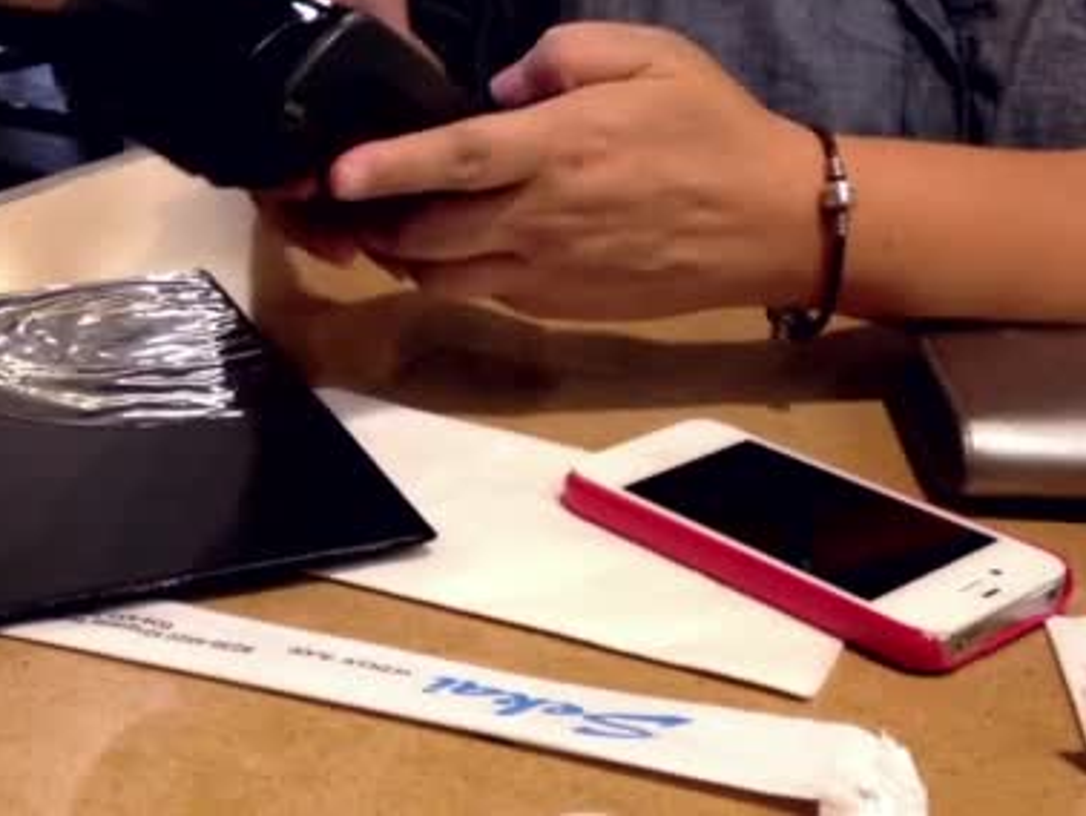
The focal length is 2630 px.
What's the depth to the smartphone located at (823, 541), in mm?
Roughly 608mm.

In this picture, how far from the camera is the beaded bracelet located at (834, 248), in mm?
It's 713mm away.

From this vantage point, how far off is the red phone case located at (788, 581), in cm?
The camera is 59.5cm from the red phone case located at (788, 581).

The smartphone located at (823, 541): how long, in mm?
Roughly 113mm.

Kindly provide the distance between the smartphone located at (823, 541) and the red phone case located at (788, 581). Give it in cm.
I get 1.9cm.

